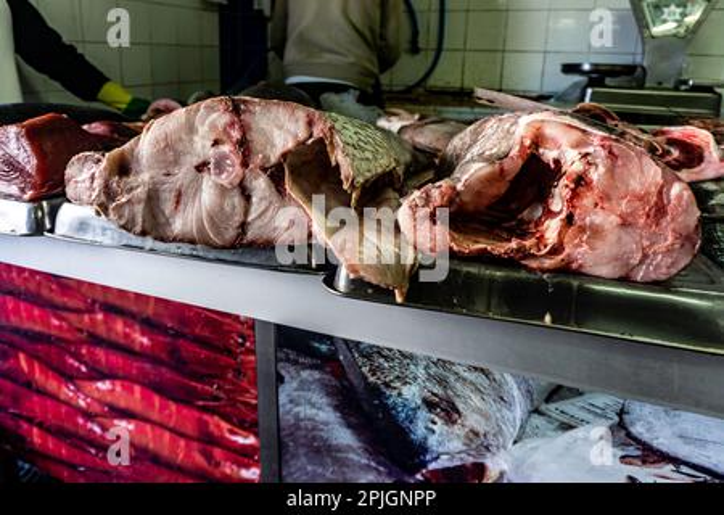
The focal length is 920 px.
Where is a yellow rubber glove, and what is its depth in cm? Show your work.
Position in the image: (123, 100)
Edge pixels: (100, 90), (145, 111)
Size in the image = √((145 − 100)² + (111 − 90)²) = 50 px
Real size ≈ 12.1 cm
Distance from the camera = focal length × real size / size in the image = 920 × 12.1 / 50 = 222.6 cm
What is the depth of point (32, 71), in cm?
224.4
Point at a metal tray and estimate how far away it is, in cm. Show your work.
Position in the image: (123, 238)
Edge pixels: (55, 222), (325, 271)
Size in the image = √((325 − 55)² + (271 − 222)²) = 274 px
Real size ≈ 34.7 cm
Distance from the camera = focal length × real size / size in the image = 920 × 34.7 / 274 = 116.5 cm
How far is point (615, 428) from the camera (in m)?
1.137
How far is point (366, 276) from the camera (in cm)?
99.4
